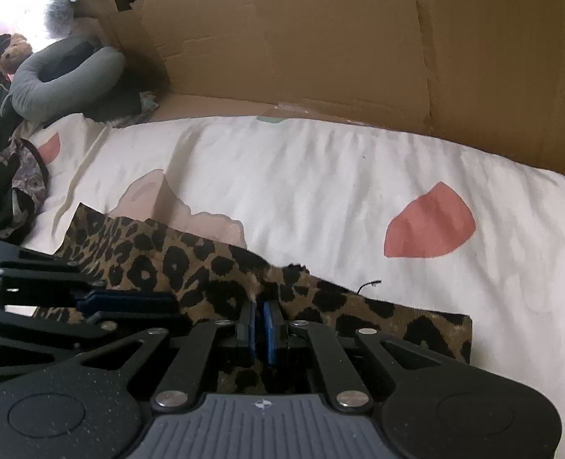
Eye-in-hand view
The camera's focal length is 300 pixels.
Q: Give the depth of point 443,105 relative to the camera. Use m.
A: 0.246
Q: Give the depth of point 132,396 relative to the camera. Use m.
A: 0.051
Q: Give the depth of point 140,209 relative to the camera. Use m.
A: 0.267
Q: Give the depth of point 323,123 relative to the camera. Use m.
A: 0.324
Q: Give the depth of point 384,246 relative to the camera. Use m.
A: 0.202
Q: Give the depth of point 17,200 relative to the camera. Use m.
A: 0.313
